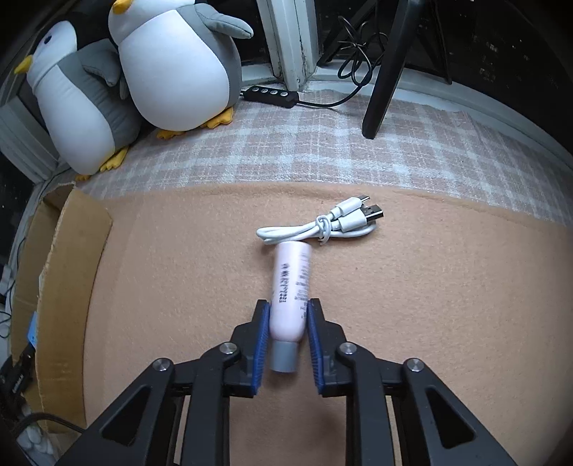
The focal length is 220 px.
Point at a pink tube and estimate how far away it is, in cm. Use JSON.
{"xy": [290, 287], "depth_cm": 11.5}
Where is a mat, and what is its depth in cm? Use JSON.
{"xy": [448, 305], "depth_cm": 11.4}
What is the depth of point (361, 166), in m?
0.162
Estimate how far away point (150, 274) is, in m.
0.151
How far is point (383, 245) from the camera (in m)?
0.135
